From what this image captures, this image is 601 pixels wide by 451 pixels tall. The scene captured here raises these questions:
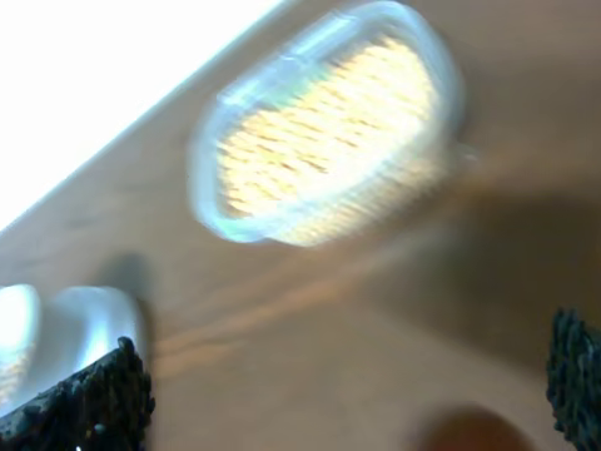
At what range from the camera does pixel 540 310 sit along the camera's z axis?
0.616ft

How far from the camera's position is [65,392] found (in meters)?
0.08

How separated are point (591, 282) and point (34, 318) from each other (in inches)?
13.48

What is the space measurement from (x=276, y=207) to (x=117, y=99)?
1.290 ft

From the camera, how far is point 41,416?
0.07 m

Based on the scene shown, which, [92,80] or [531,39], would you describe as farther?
[92,80]

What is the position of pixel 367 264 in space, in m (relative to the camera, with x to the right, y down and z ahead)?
(0.043, 0.025, 0.255)

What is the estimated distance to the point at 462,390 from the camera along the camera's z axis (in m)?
0.19

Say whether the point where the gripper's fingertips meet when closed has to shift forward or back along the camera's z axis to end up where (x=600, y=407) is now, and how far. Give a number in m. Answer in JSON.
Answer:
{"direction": "back", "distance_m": 0.029}

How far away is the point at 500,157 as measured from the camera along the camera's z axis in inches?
9.11

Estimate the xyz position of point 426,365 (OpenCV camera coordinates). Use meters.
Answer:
(0.066, 0.074, 0.209)

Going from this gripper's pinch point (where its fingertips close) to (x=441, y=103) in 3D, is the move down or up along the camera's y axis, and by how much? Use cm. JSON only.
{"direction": "up", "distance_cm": 9.1}

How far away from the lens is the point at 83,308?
0.34 metres

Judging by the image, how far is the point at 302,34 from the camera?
1.330 ft

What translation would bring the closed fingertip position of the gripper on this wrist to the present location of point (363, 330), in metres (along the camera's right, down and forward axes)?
(0.030, 0.027, 0.143)

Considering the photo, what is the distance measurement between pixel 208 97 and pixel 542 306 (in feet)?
1.29

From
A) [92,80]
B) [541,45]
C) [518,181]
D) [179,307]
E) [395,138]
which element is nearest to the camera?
[395,138]

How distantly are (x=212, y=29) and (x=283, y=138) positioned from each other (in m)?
0.26

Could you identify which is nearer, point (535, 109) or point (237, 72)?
point (535, 109)

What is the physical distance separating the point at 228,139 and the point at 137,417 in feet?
0.69

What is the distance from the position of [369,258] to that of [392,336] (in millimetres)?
51

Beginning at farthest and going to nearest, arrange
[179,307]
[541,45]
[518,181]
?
[179,307] > [541,45] > [518,181]

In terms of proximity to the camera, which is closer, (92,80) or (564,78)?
(564,78)

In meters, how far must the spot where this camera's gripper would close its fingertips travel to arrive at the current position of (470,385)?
0.13

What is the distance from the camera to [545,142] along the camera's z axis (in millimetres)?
219

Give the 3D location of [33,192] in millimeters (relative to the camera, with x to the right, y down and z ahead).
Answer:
(-384, -48, 614)

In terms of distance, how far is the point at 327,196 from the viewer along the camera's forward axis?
0.668 ft
